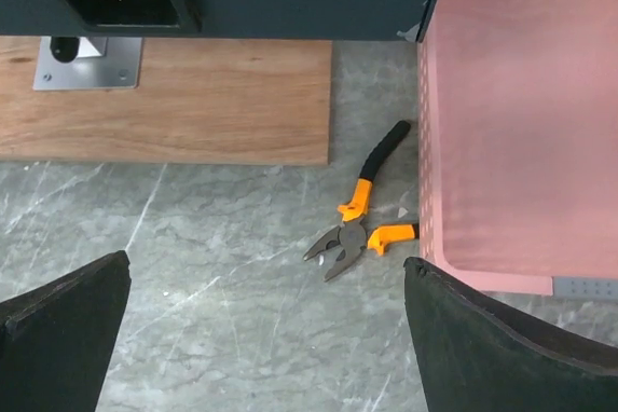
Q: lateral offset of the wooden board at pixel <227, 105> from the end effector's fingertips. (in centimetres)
left 4.1
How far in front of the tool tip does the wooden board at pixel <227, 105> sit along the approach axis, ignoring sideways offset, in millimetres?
239
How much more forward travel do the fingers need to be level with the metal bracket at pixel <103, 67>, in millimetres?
282
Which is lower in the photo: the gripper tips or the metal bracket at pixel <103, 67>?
the gripper tips
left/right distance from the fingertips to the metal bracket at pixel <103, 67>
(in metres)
left 0.156
